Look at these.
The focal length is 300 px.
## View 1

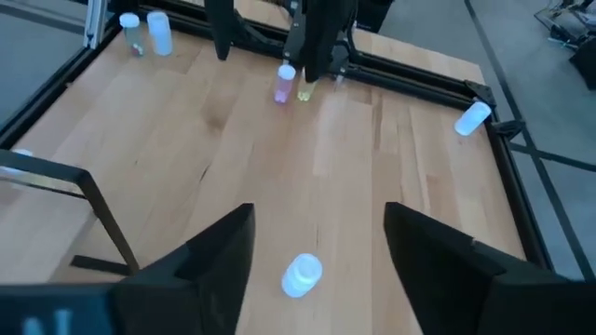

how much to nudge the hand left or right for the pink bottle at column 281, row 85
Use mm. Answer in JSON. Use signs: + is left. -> {"left_mm": 36}
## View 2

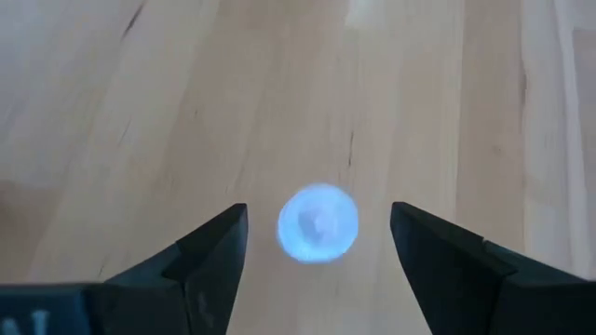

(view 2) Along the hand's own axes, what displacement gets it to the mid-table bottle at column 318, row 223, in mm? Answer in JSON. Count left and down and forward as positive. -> {"left_mm": 3, "down_mm": 6, "forward_mm": 3}
